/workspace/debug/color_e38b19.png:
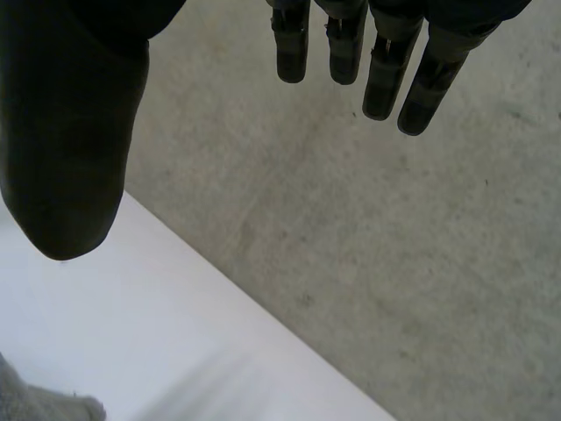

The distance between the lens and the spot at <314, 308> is 686 millimetres.
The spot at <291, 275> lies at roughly 701 millimetres from the camera.
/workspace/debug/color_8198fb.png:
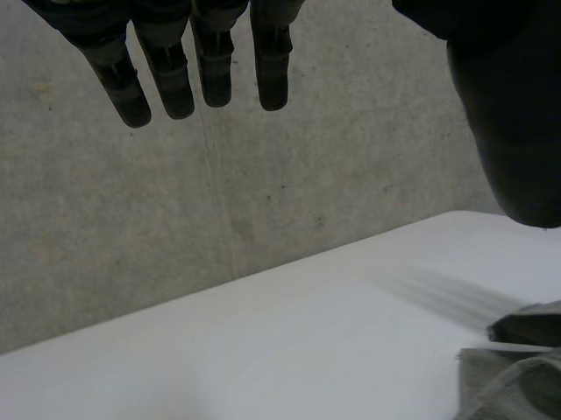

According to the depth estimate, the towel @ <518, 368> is 282 millimetres from the camera.
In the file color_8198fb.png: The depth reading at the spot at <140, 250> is 626 millimetres.
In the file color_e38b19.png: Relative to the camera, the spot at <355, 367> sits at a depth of 660 millimetres.
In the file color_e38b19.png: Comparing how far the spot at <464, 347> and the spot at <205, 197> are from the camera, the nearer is the spot at <464, 347>.
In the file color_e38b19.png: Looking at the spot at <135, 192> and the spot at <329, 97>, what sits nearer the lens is the spot at <329, 97>.
